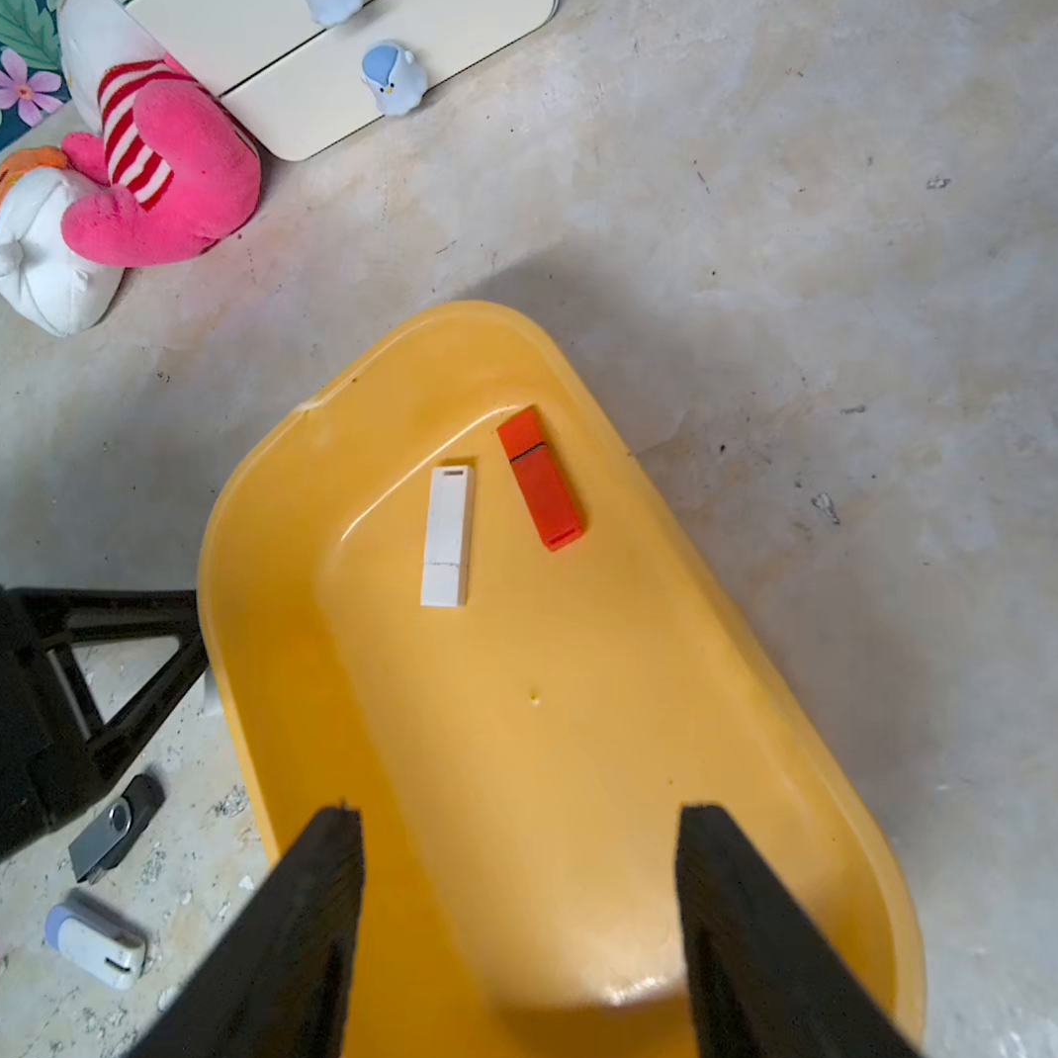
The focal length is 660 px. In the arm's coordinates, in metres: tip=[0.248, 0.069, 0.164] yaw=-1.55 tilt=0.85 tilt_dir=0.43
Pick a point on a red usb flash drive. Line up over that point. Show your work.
Red usb flash drive: at (530, 456)
Going straight down, the gripper lands at: (682, 752)
Offset right in the picture ≈ -0.050 m
Offset up in the picture ≈ 0.104 m
Picture right, in the arm's axes = (cos(yaw), sin(yaw)) = (cos(-1.55), sin(-1.55)) = (0.021, -1.000)
Picture up, in the arm's axes = (-sin(yaw), cos(yaw)) = (1.000, 0.021)
Move = offset right × picture right + offset up × picture up = -0.050 × (0.021, -1.000) + 0.104 × (1.000, 0.021) = (0.103, 0.052) m
Target = tip + move = (0.248, 0.069) + (0.103, 0.052) = (0.351, 0.121) m
Length of the move = √(0.103² + 0.052²) = 0.115 m
Lined up to begin with (within 0.02 m)? 0.115 ≥ 0.02, so no
